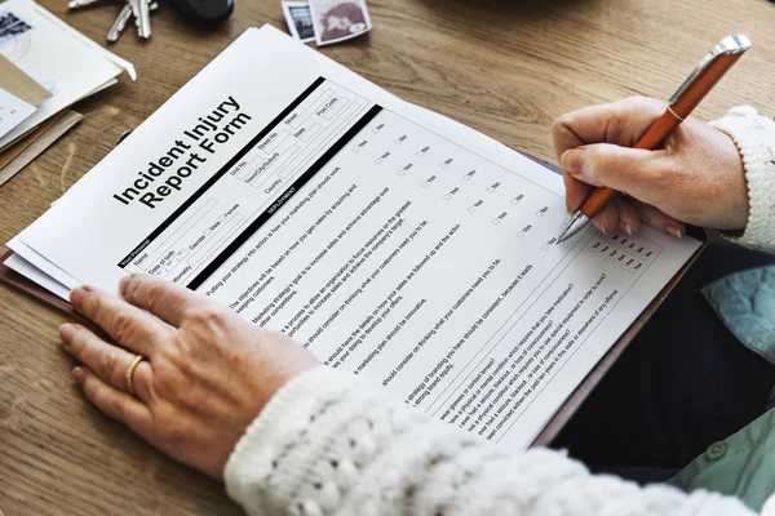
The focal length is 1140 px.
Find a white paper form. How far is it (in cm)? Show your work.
Location: (363, 239)
Edge pixels: (110, 156), (627, 327)
Apparent span = sqrt((627 - 110)^2 + (327 - 156)^2) = 545 px
Actual span: about 27.5 cm
Depth = focal length * actual span / apparent span = 1140 * 27.5 / 545 = 57.5 cm
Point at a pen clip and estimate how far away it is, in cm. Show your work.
Location: (714, 54)
Edge pixels: (669, 101), (744, 35)
Apparent span = sqrt((744 - 669)^2 + (101 - 35)^2) = 100 px
Actual span: about 4.6 cm
Depth = focal length * actual span / apparent span = 1140 * 4.6 / 100 = 52.4 cm
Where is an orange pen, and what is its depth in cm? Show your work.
Location: (668, 119)
Edge pixels: (559, 240), (743, 36)
Apparent span = sqrt((743 - 559)^2 + (240 - 36)^2) = 275 px
Actual span: about 13.2 cm
Depth = focal length * actual span / apparent span = 1140 * 13.2 / 275 = 54.7 cm
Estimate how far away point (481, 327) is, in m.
0.554
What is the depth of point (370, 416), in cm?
48.9
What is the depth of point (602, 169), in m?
0.567
